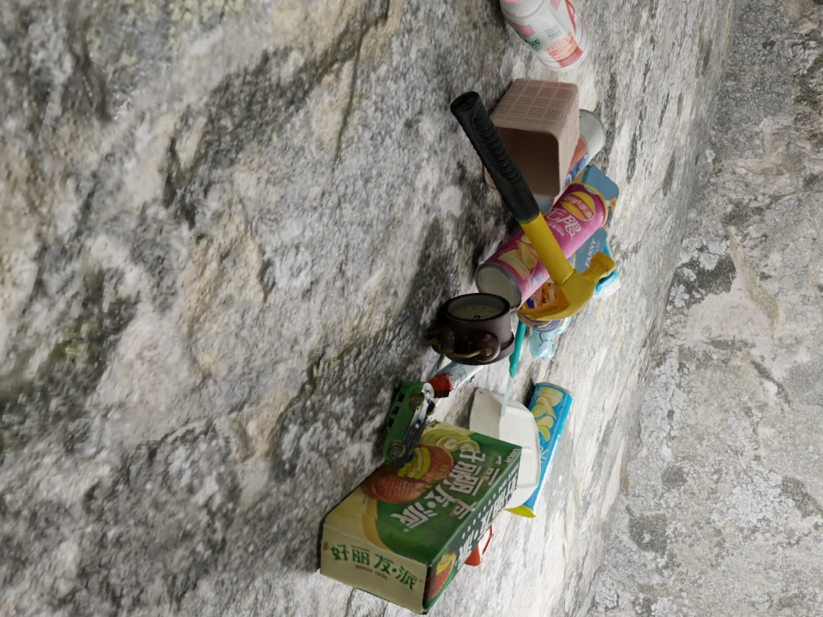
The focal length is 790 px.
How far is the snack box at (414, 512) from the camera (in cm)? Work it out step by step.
Edges: (474, 431), (360, 590)
Physical span across the view ≈ 19.9 cm
Span in pixels = sqrt((474 - 360)^2 + (590 - 431)^2) = 196 px
Depth = focal length * physical span / span in pixels = 790 * 19.9 / 196 = 80.2 cm
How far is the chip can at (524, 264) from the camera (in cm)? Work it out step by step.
Edges: (484, 293), (595, 189)
Physical span across the view ≈ 19.0 cm
Span in pixels = sqrt((595 - 484)^2 + (293 - 189)^2) = 152 px
Depth = focal length * physical span / span in pixels = 790 * 19.0 / 152 = 98.8 cm
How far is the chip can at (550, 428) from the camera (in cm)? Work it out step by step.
Edges: (554, 384), (517, 514)
Physical span across the view ≈ 22.1 cm
Span in pixels = sqrt((554 - 517)^2 + (514 - 384)^2) = 135 px
Depth = focal length * physical span / span in pixels = 790 * 22.1 / 135 = 129.3 cm
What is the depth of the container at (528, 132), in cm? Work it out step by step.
Edges: (537, 79), (537, 198)
Physical span across the view ≈ 13.5 cm
Span in pixels = 198 - 79 = 119 px
Depth = focal length * physical span / span in pixels = 790 * 13.5 / 119 = 89.6 cm
